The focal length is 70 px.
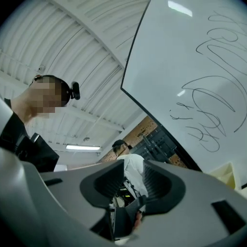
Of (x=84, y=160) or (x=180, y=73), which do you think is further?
(x=84, y=160)

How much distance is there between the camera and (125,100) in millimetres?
2260

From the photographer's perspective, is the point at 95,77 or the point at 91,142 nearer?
the point at 95,77

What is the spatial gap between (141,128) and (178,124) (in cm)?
242.7

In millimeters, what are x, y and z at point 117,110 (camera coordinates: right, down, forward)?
(-190, -445, 2419)

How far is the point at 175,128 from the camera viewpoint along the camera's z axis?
0.243m

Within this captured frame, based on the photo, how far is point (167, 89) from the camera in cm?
24.5

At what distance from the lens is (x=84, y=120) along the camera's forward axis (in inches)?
80.08

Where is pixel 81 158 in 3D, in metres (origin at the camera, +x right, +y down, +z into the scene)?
(-1.895, 1.574, 2.893)

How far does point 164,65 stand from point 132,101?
2.282 m

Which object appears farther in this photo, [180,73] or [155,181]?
[180,73]

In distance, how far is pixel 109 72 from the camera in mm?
1443

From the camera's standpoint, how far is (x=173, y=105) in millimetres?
238

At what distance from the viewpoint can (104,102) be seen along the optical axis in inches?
77.54

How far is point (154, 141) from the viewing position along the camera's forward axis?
148.4cm

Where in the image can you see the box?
(223, 173)

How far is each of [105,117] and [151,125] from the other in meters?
1.602

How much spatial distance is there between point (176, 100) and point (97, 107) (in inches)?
79.45
